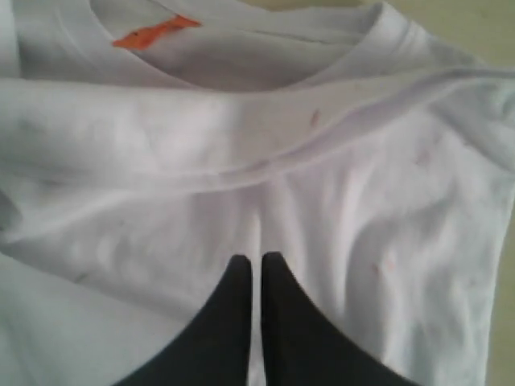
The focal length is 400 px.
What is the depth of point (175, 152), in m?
0.194
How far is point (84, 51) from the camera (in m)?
0.211
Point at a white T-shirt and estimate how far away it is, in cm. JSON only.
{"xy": [360, 161], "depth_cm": 19.8}
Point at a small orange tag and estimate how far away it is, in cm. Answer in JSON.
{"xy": [140, 39], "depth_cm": 21.3}
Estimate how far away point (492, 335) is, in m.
0.175
